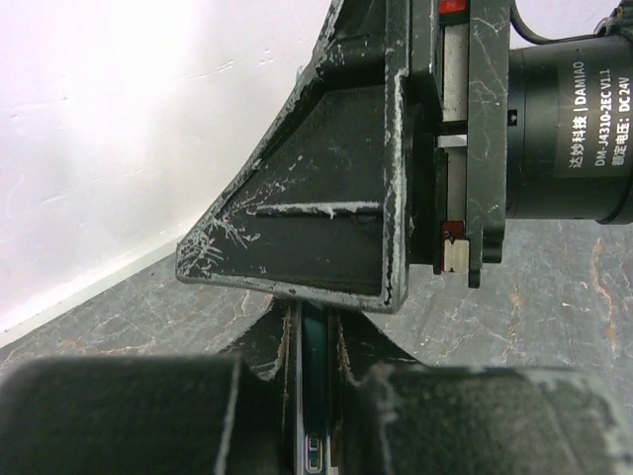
From the camera's viewpoint, the closer of the point at (130, 333) and the point at (334, 325) is the point at (334, 325).
The point at (392, 189) sits 3.3 inches from the camera.
Compared with the point at (451, 49), the point at (222, 138) is farther from the lens by 15.3 inches.
The distance from the camera to the point at (244, 138) comes out to 20.5 inches.
The distance from the camera to the point at (19, 299) comes out to 16.2 inches.
